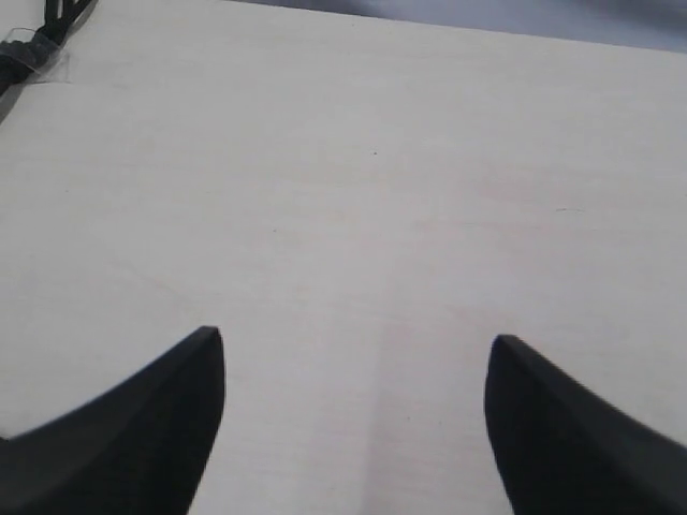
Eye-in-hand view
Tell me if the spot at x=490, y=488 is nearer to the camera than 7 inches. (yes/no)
No
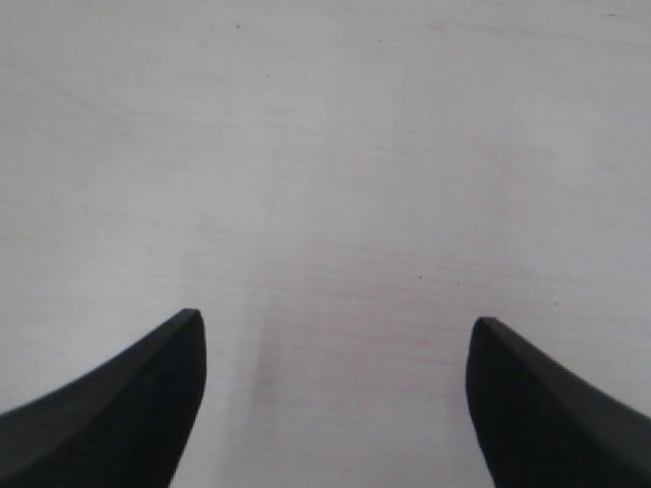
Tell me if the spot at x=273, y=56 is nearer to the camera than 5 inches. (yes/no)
No
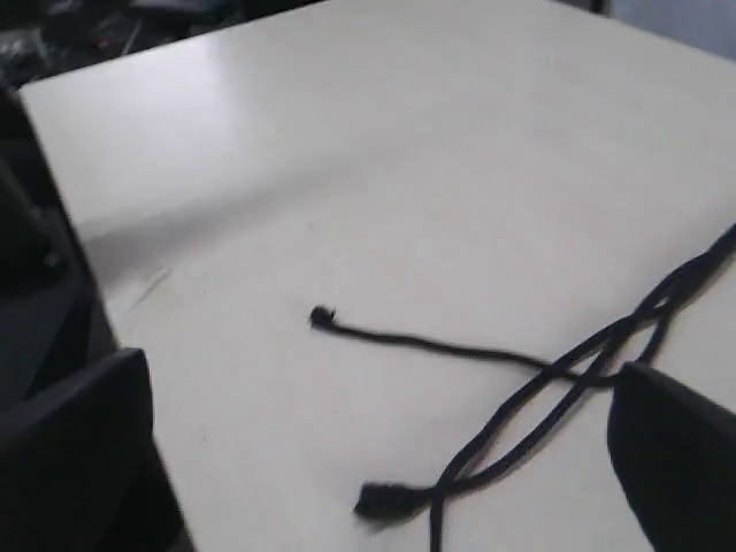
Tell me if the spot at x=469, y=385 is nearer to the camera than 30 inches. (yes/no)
Yes
